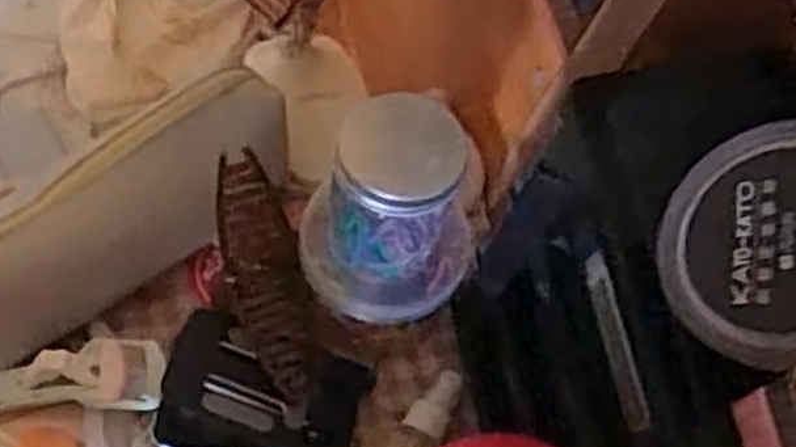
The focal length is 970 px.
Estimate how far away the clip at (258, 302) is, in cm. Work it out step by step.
Edges: (247, 150), (301, 419)
Actual span: about 13.7 cm
Apparent span = sqrt((301 - 247)^2 + (419 - 150)^2) = 274 px
Depth = focal length * actual span / apparent span = 970 * 13.7 / 274 = 48.5 cm
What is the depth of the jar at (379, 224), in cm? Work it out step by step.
Edges: (392, 92), (392, 326)
Actual span: about 10.7 cm
Apparent span = 326 - 92 = 234 px
Depth = focal length * actual span / apparent span = 970 * 10.7 / 234 = 44.4 cm
